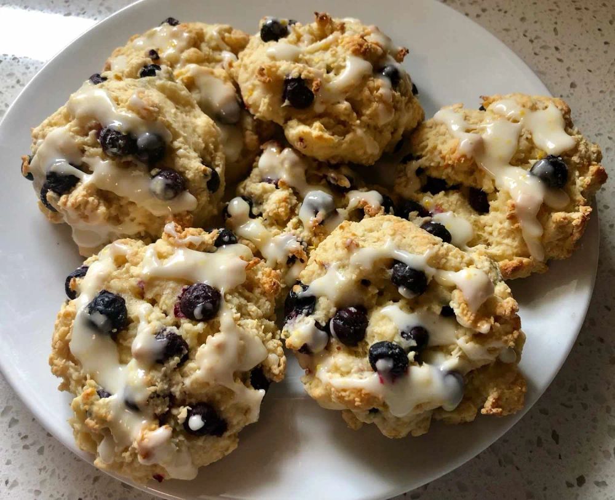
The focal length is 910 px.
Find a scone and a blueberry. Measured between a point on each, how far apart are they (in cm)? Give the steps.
Scone: at (167, 352), depth ≈ 28.4 cm
Blueberry: at (204, 421), depth ≈ 28.4 cm
Difference across the image ≈ 2.4 cm
Depth difference = 28.4 - 28.4 = 0.0 cm
Total distance = √(difference across the image² + depth difference²) = √(2.4² + 0.0²) = 2.4 cm
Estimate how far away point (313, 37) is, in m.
0.34
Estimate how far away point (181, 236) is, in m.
0.30
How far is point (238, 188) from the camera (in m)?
0.33
